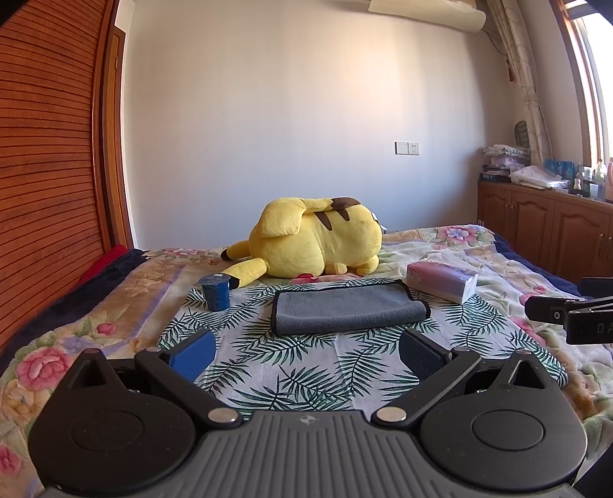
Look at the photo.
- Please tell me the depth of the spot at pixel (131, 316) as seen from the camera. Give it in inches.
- 20.8 inches
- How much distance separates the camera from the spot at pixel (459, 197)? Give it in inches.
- 68.4 inches
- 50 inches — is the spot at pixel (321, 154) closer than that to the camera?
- nope
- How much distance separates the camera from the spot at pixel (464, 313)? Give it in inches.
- 19.6 inches
